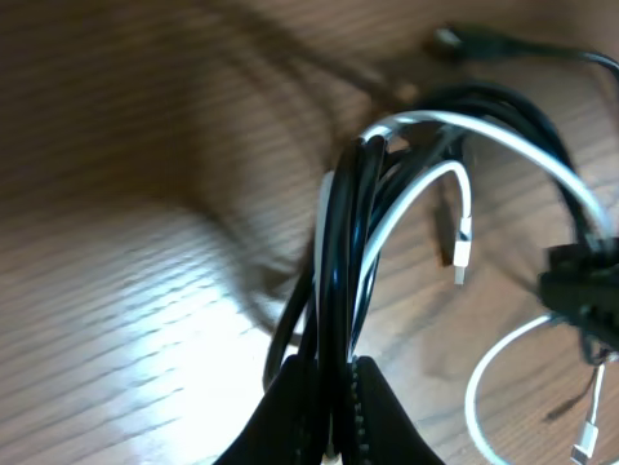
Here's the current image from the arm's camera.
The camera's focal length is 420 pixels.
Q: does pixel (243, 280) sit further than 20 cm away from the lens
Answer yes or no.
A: No
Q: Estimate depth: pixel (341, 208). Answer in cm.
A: Around 9.6 cm.
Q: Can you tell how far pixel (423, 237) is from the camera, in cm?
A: The camera is 17.6 cm from pixel (423, 237).
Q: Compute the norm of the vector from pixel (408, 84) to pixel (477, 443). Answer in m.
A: About 0.185 m, straight-line.
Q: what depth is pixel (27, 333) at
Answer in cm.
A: About 13.3 cm.
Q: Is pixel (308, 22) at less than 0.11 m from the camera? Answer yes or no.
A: No
